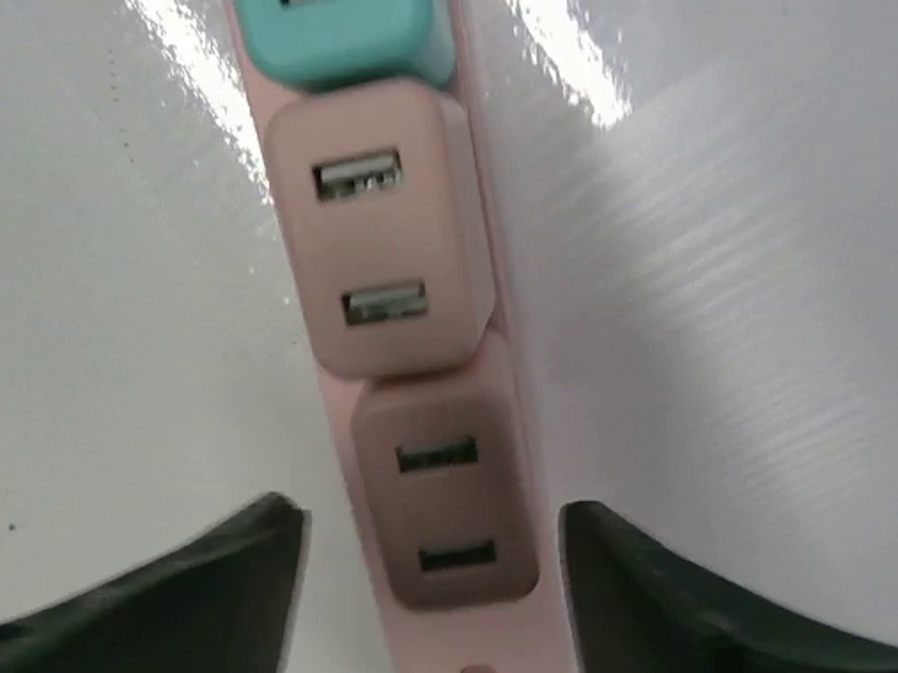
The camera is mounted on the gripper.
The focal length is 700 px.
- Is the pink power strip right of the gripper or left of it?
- Right
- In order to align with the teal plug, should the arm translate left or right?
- Left
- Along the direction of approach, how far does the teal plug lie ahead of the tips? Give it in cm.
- 1.3 cm
